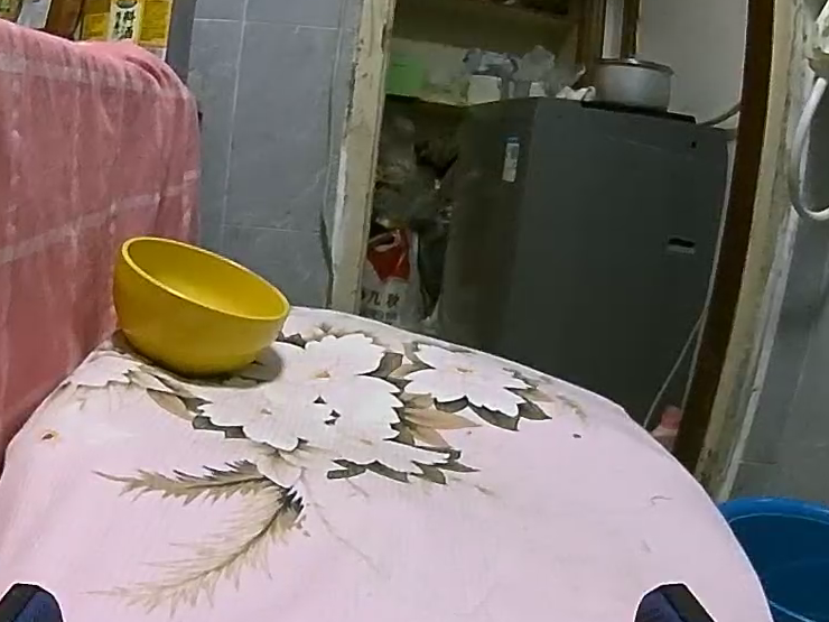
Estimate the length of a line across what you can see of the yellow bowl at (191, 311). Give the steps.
True size ≈ 12.1 cm
Opposite edges: (115, 280), (270, 342)
Apparent size = √((270 − 115)² + (342 − 280)²) = 167 px
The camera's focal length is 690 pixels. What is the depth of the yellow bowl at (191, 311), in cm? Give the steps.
Distance from the camera = focal length × true size / apparent size = 690 × 12.1 / 167 = 50.0 cm
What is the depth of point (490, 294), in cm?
147.1
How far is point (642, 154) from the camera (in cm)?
128.8
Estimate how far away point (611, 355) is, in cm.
142.9
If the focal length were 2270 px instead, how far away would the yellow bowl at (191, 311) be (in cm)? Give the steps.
Distance from the camera = focal length × true size / apparent size = 2270 × 12.1 / 167 = 164.5 cm
